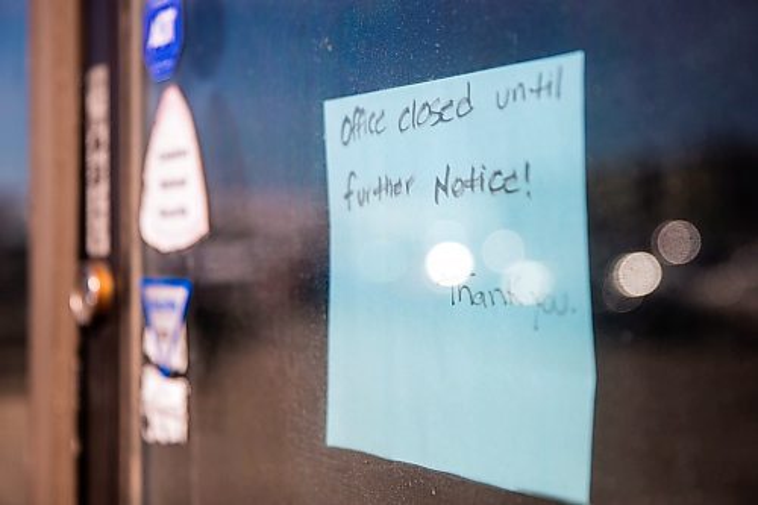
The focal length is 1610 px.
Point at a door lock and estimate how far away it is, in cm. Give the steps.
Location: (91, 291)
Endpoints: (81, 325), (102, 261)
Size in the image = sqrt((102 - 81)**2 + (325 - 261)**2) = 67 px
Real size ~ 4.4 cm
Distance from the camera = focal length * real size / size in the image = 1610 * 4.4 / 67 = 105.7 cm
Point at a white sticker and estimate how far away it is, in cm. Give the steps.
Location: (97, 163)
Endpoints: (97, 65), (97, 257)
Size in the image = 257 - 65 = 192 px
Real size ~ 12.8 cm
Distance from the camera = focal length * real size / size in the image = 1610 * 12.8 / 192 = 107.3 cm
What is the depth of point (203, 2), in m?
0.965
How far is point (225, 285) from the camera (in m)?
0.944
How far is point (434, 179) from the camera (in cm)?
78.7
